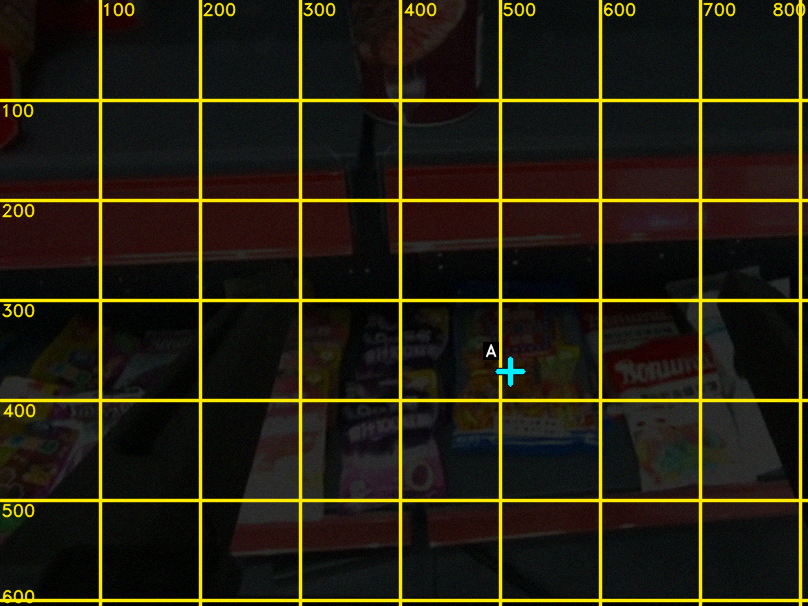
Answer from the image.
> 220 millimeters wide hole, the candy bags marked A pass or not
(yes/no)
yes
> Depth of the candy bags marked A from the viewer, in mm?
around 631 millimeters
